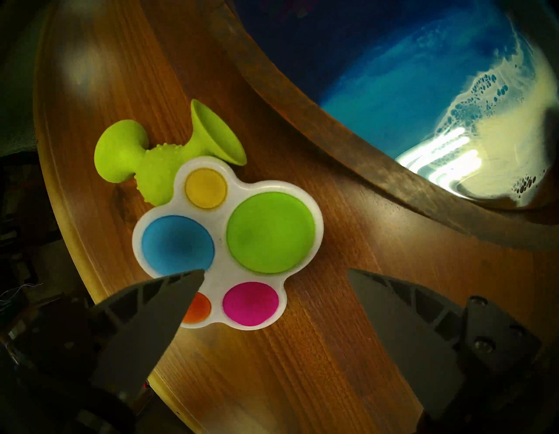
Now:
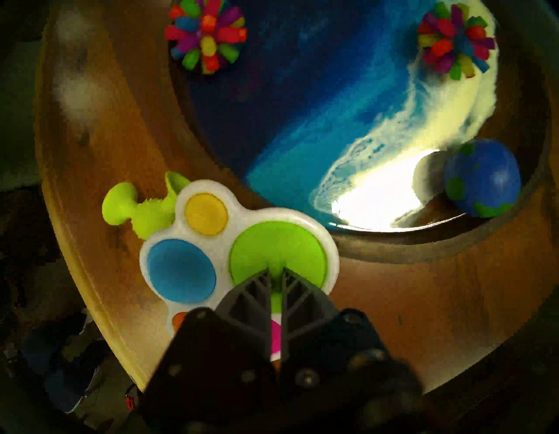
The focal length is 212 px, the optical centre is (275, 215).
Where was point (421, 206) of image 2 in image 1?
[541, 175]
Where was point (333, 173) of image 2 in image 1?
[454, 112]
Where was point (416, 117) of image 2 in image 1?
[527, 68]
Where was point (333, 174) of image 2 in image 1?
[453, 114]
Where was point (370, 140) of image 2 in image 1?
[493, 77]
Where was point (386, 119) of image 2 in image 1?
[504, 58]
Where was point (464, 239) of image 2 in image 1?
out of view
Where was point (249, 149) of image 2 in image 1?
[325, 66]
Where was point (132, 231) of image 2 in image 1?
[140, 196]
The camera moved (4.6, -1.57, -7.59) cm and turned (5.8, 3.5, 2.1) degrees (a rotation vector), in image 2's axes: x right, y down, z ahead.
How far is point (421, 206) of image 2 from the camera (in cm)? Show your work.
Match in image 1: (541, 175)
Lens distortion: too large to triangulate
Depth: about 18.8 cm
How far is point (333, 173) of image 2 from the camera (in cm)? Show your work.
Match in image 1: (454, 112)
Lens distortion: too large to triangulate
Depth: about 19.9 cm
